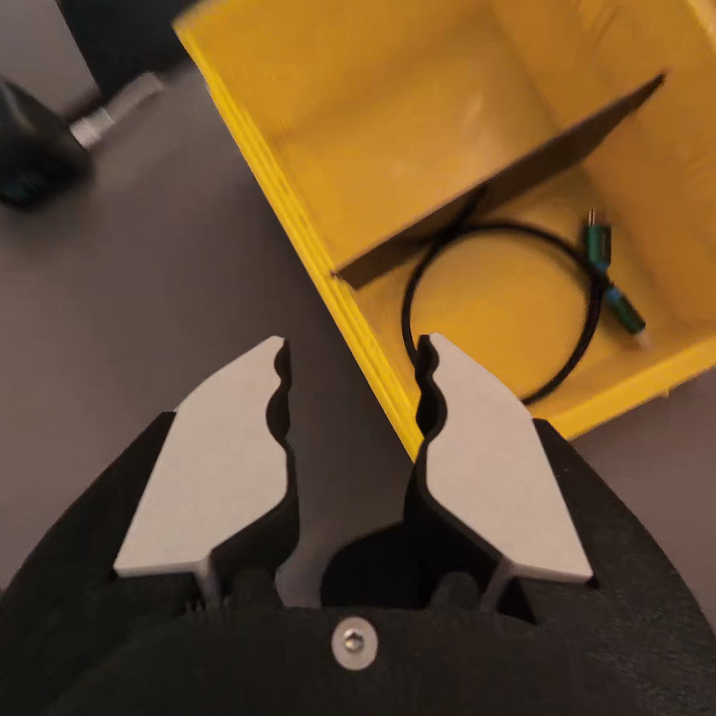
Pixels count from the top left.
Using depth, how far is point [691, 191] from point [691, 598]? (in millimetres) 247 mm
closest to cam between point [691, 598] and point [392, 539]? Point [691, 598]
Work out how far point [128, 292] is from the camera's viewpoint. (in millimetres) 320 mm
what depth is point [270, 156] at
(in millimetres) 250 mm
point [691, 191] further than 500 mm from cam No
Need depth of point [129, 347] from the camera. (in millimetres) 320 mm
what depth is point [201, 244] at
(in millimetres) 314 mm
